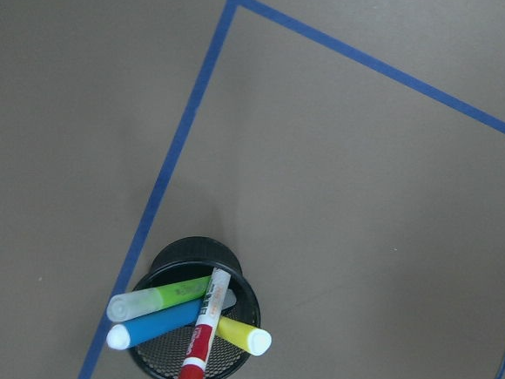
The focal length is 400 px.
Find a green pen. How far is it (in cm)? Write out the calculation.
Pixel: (132, 304)
Endpoints: (156, 287), (161, 308)
Size in pixels = √((161 − 156)² + (308 − 287)²) = 22 px
True size ≈ 1.4 cm
Distance = focal length × true size ÷ size in pixels = 400 × 1.4 ÷ 22 = 25.5 cm
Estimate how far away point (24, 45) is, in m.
0.315
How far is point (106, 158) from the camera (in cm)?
33.4
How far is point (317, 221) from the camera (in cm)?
37.1
